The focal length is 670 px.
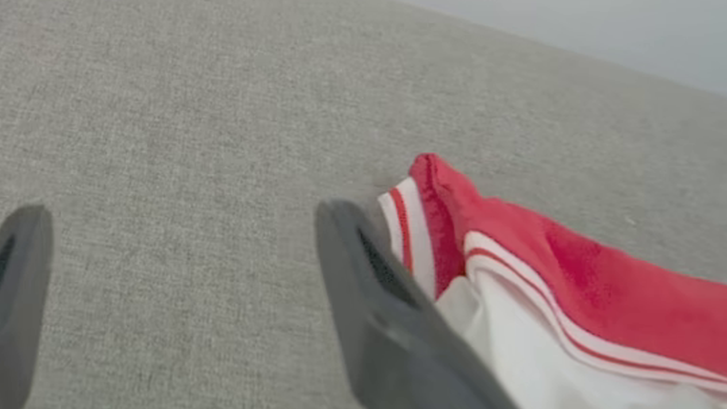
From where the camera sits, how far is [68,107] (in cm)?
24.1

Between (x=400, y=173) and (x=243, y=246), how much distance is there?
0.269ft

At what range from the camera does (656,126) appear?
1.295 ft

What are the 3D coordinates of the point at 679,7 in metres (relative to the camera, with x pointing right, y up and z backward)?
(0.268, 0.174, -0.641)

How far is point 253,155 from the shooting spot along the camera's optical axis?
257mm

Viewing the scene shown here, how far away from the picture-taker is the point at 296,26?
0.343 metres

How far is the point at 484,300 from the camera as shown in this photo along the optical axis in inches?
8.04

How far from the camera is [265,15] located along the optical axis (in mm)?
341

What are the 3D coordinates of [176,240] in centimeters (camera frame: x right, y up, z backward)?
(-6.1, -1.3, -21.7)

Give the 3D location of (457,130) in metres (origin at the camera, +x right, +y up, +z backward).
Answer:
(0.040, 0.034, -0.320)

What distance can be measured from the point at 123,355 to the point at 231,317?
36 mm

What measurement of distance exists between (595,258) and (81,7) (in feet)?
0.780

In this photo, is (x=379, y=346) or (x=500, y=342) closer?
(x=379, y=346)

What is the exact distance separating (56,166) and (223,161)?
0.207 ft

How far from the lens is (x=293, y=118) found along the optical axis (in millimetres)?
283

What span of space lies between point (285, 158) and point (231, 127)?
0.084ft

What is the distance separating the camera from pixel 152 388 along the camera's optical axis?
0.602 feet

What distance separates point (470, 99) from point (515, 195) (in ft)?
0.224

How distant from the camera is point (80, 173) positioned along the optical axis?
0.220 metres

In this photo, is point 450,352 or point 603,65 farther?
point 603,65

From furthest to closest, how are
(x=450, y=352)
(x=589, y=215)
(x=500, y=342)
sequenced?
1. (x=589, y=215)
2. (x=500, y=342)
3. (x=450, y=352)

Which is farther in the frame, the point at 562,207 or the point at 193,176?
the point at 562,207

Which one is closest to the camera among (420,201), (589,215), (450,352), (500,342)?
(450,352)
